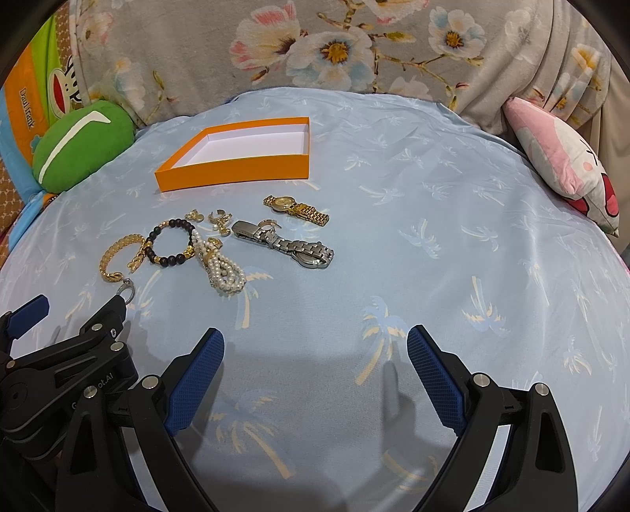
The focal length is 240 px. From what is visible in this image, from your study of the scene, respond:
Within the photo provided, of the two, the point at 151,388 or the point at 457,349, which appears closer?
the point at 151,388

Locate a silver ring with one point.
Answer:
(126,292)

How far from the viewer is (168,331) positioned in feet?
0.46

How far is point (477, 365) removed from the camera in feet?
0.40

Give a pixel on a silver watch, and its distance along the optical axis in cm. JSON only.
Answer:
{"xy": [288, 244], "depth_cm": 19.3}

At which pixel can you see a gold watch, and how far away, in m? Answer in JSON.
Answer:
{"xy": [297, 209], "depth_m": 0.221}

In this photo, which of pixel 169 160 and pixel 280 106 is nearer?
pixel 169 160

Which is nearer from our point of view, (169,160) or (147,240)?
(147,240)

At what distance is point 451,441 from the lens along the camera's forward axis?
9.1cm

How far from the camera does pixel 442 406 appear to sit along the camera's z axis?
7.2 cm

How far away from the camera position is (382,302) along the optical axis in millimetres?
158

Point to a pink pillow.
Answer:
[562,166]

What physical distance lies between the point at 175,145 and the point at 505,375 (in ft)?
1.97

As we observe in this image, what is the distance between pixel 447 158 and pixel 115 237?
51.4cm

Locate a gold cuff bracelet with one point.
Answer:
(114, 256)

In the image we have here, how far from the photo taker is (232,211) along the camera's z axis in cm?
23.4

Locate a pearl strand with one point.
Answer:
(223, 268)

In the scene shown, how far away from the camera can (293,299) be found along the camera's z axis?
0.528 feet

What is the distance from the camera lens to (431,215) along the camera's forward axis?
9.08 inches

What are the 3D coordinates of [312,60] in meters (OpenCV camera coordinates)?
(-0.009, -0.500, 0.440)

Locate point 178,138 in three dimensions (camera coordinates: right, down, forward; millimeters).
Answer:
(-304, -278, 422)

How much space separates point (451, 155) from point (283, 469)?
49.5 centimetres

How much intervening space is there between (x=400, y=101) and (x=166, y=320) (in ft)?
2.21
